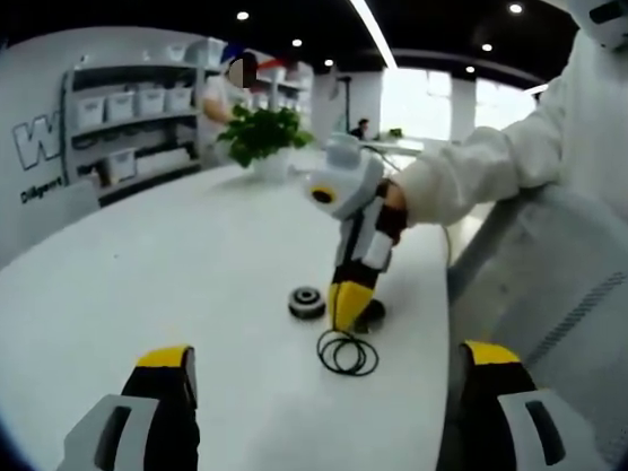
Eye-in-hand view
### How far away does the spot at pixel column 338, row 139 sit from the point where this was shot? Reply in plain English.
The spot at pixel column 338, row 139 lies at roughly 22.6 cm from the camera.

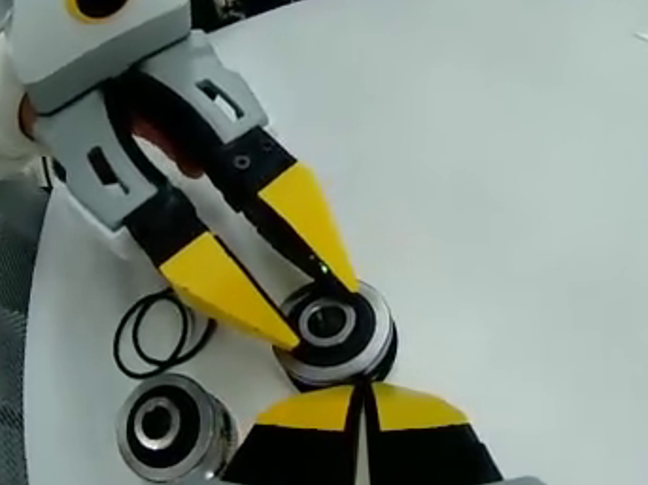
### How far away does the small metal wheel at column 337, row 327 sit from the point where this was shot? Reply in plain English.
The small metal wheel at column 337, row 327 lies at roughly 12.9 cm from the camera.

